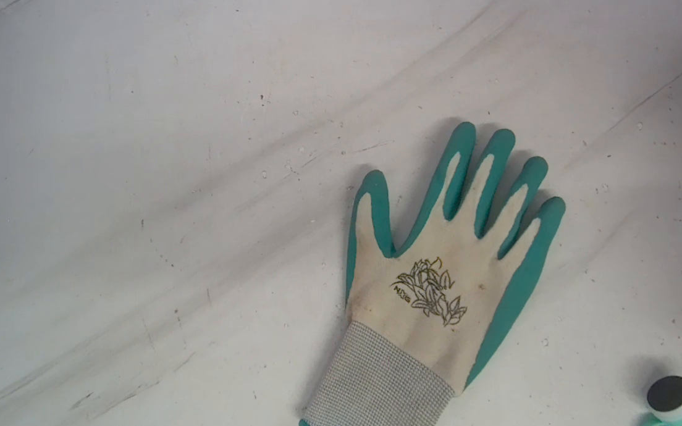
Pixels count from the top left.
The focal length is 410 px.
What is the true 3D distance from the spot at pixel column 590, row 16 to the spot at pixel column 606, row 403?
It comes to 267 millimetres.
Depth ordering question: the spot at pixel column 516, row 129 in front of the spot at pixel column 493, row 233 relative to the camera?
no
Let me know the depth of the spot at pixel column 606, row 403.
267 millimetres.
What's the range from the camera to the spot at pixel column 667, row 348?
It's roughly 277 millimetres from the lens.
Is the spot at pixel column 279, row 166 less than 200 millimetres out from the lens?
no
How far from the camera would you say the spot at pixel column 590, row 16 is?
349 millimetres.
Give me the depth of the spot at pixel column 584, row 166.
312 millimetres, roughly.
